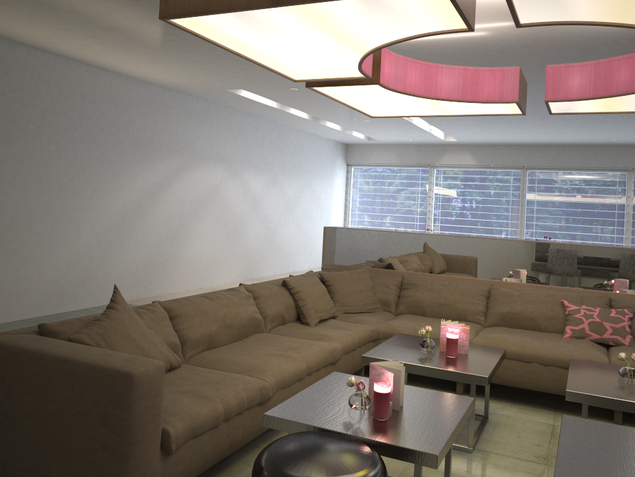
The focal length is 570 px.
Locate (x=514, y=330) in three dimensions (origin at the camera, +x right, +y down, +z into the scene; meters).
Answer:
(1.37, 0.64, 4.04)

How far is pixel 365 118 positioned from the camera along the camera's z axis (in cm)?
824

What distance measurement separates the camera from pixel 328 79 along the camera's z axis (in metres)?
3.12

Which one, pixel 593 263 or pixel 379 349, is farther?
pixel 593 263

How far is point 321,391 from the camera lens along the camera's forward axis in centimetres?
248

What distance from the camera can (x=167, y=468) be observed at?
6.88ft

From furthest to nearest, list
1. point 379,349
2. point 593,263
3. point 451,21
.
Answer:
point 593,263 > point 379,349 > point 451,21

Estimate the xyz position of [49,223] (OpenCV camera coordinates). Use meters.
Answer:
(-2.57, -0.15, 5.51)

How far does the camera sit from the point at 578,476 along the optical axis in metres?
1.80

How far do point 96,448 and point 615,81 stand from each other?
3.12 metres

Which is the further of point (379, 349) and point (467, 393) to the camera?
point (467, 393)

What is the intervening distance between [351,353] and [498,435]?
0.96 meters

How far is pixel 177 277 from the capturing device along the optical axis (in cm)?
731

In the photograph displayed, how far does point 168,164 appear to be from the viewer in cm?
696

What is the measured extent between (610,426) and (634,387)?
65 cm

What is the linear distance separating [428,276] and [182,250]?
3.73 meters

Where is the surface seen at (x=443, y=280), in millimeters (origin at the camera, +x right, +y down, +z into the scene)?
(1021, 337, 4650)

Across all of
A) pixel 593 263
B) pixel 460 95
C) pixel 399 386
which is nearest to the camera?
pixel 399 386

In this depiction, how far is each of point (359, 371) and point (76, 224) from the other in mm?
3419

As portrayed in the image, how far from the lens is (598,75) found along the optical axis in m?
3.23

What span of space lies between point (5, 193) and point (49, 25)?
1576 millimetres

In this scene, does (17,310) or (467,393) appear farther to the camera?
(17,310)

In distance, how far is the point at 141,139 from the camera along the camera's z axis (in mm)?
6505
